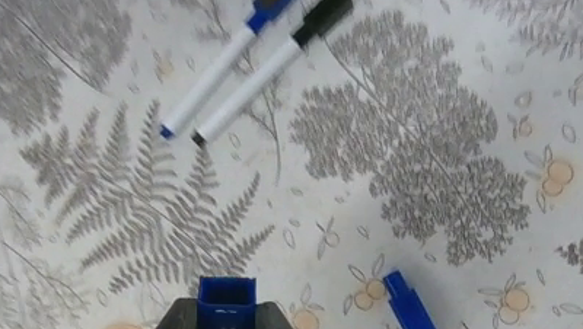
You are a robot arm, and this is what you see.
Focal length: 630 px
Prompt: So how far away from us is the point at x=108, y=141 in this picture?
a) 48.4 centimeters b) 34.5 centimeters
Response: b

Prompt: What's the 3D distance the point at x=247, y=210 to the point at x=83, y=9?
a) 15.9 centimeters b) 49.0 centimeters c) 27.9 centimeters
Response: a

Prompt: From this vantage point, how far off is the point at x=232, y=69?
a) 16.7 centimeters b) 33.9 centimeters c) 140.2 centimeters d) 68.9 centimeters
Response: b

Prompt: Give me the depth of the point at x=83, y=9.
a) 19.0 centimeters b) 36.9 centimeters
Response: b

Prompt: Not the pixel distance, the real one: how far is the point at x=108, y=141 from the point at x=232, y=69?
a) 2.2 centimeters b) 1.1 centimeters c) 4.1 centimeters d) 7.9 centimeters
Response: d

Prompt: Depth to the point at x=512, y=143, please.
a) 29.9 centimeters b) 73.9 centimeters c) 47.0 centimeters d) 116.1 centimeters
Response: a

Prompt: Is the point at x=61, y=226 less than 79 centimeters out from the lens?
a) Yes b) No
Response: a

